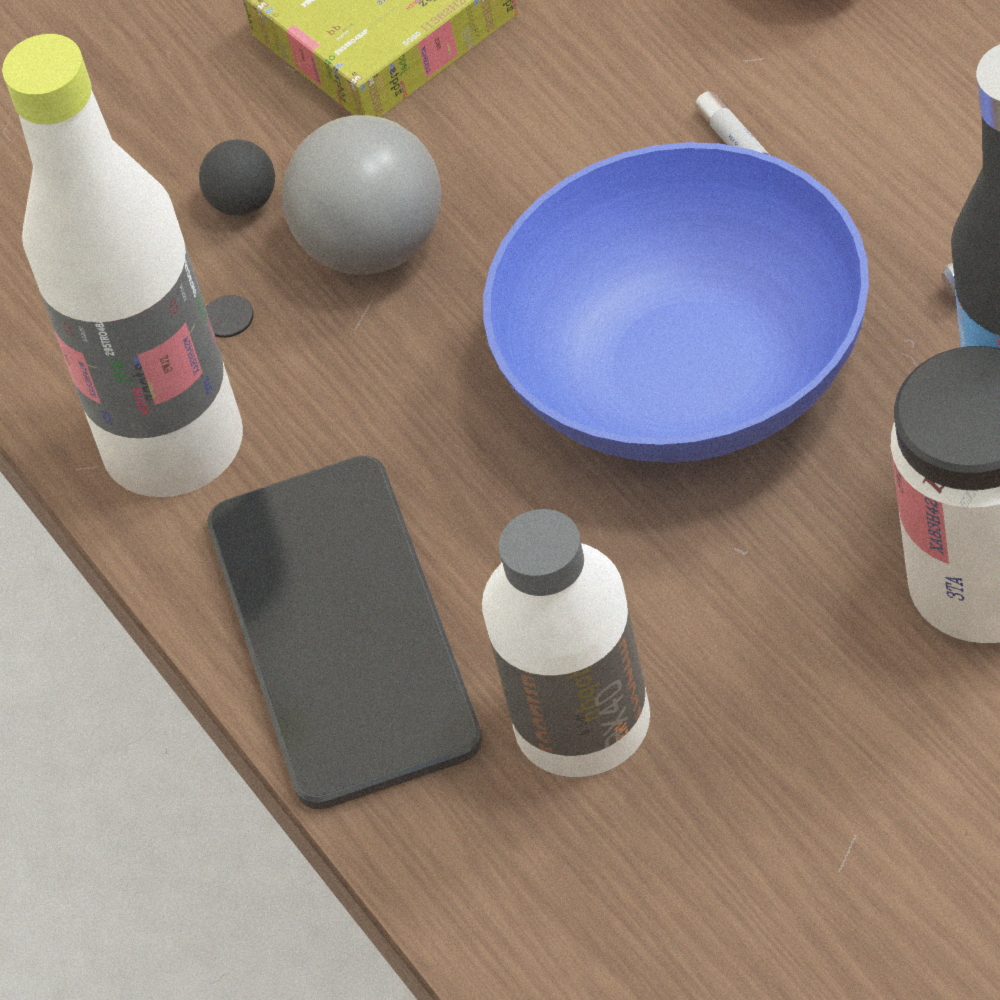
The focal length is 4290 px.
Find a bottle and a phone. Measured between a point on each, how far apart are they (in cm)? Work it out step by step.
Bottle: pixel (118, 286), depth ≈ 165.2 cm
Phone: pixel (343, 632), depth ≈ 169.3 cm
Offset across the image ≈ 15.9 cm
Depth offset = 169.3 - 165.2 = 4.1 cm
Straight-line distance = √(offset across the image² + depth offset²) = √(15.9² + 4.1²) = 16.4 cm
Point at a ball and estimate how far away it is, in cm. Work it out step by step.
Position in the image: (361, 194)
Edges: (336, 119), (386, 269)
Size in the image = √((386 - 336)² + (269 - 119)²) = 158 px
Real size ≈ 6.5 cm
Depth = focal length · real size / size in the image = 4290 · 6.5 / 158 = 176.5 cm
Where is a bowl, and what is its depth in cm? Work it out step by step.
Position in the image: (677, 300)
Edges: (489, 344), (866, 260)
Size in the image = √((866 - 489)² + (344 - 260)²) = 386 px
Real size ≈ 15.4 cm
Depth = focal length · real size / size in the image = 4290 · 15.4 / 386 = 171.2 cm
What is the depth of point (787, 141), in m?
1.822
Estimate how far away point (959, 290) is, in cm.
160.2
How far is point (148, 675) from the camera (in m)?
2.488
